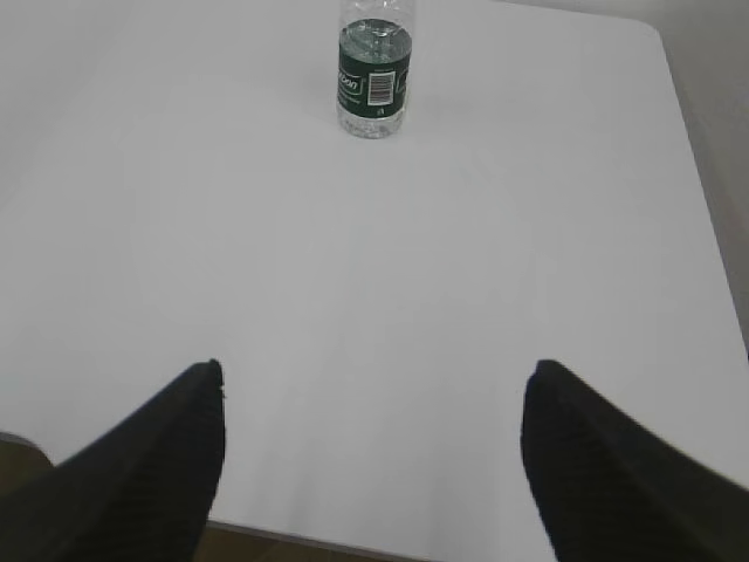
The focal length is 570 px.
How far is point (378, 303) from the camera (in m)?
0.397
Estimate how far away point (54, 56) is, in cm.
53.4
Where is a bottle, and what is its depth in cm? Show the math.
Pixel: (376, 28)
Opposite edges: (340, 67), (407, 69)
Size in the image = sqrt((407 - 340)^2 + (69 - 67)^2) = 67 px
True size: about 5.4 cm
Distance = focal length * true size / size in the image = 570 * 5.4 / 67 = 45.9 cm
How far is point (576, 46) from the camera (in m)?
0.612
